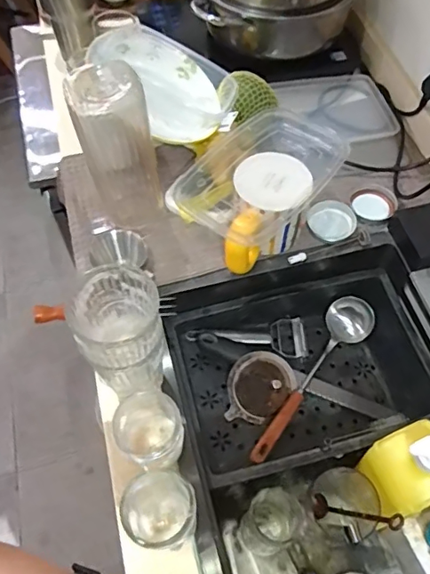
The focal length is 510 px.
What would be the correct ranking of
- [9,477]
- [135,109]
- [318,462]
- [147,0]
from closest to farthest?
[135,109], [318,462], [147,0], [9,477]

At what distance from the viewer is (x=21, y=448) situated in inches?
56.53

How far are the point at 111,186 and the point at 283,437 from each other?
0.417 m

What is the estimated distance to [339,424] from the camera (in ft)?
2.261

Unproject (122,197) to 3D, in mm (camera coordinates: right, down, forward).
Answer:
(-127, -123, 708)

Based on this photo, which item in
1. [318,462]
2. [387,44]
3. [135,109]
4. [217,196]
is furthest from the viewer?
[387,44]

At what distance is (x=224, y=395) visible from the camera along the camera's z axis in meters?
0.682

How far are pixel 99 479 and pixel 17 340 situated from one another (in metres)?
0.446

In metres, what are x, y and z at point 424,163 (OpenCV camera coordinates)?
(0.311, -0.183, 0.751)

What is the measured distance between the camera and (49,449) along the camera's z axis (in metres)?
1.451

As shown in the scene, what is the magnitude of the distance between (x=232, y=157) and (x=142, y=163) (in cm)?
11.7

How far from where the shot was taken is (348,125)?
0.811 metres

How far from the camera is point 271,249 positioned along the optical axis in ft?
2.234

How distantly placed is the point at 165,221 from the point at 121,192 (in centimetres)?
7.3

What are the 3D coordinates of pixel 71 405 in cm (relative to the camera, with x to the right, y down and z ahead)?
(-39.4, 32.6, 141.9)

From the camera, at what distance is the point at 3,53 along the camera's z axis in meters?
1.554

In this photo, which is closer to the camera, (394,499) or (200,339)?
(394,499)

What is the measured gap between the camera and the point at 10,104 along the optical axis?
2165mm

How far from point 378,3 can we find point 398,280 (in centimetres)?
51.3

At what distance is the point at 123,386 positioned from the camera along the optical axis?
53.1 cm

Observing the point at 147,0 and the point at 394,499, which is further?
the point at 147,0

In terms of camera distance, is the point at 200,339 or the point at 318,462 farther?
the point at 200,339

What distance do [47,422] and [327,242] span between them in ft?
3.410
